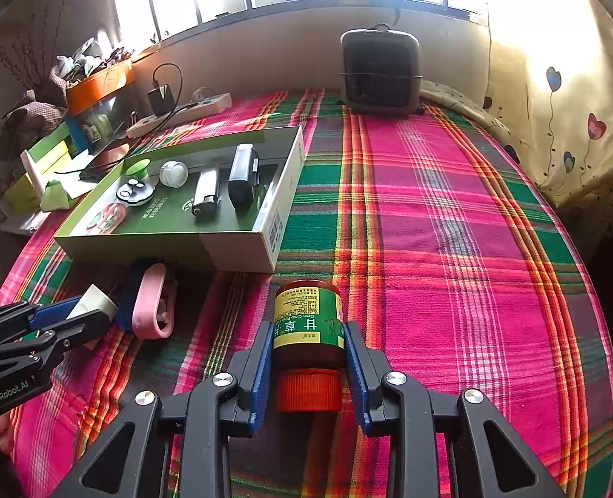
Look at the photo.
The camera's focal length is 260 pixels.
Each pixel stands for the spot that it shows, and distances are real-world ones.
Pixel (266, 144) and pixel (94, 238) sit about 0.182 m from each other.
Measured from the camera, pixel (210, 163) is 0.264 m away.
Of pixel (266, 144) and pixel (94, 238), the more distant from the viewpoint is pixel (266, 144).
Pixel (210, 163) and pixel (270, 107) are 0.220 m apart.
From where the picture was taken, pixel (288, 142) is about 0.243 m away.
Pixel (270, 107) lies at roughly 0.414 m from the camera.
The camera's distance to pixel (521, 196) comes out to 0.193 m.
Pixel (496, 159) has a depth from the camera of 0.244 m.
